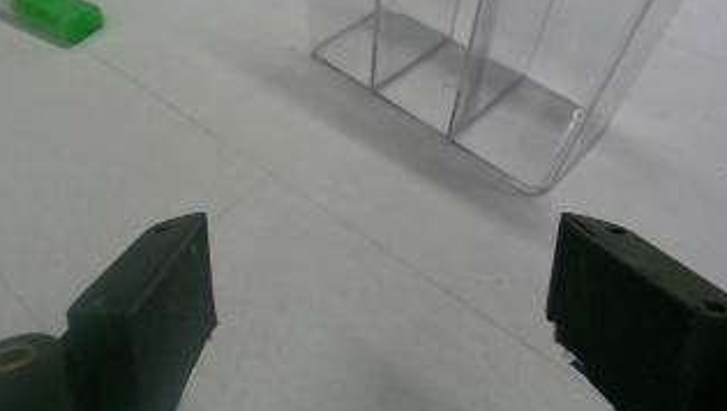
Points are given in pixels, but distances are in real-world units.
Compute the norm of the vector from the spot at column 421, row 255 to the spot at column 388, row 257.
About 0.01 metres.
Measured from the camera, is the spot at column 388, row 257 farther than the spot at column 146, row 402?
Yes.
Which is at less depth: the spot at column 522, row 118 or the spot at column 421, row 255?
The spot at column 421, row 255.
Tell me whether the spot at column 257, row 222 is closer to the camera than the spot at column 275, row 128.
Yes.
Determine whether the spot at column 206, row 84 is located at a distance greater than 0.5 metres from the camera.
No.
Measure the straight-line distance from the spot at column 522, row 118 to the spot at column 275, row 128.
About 0.11 metres.
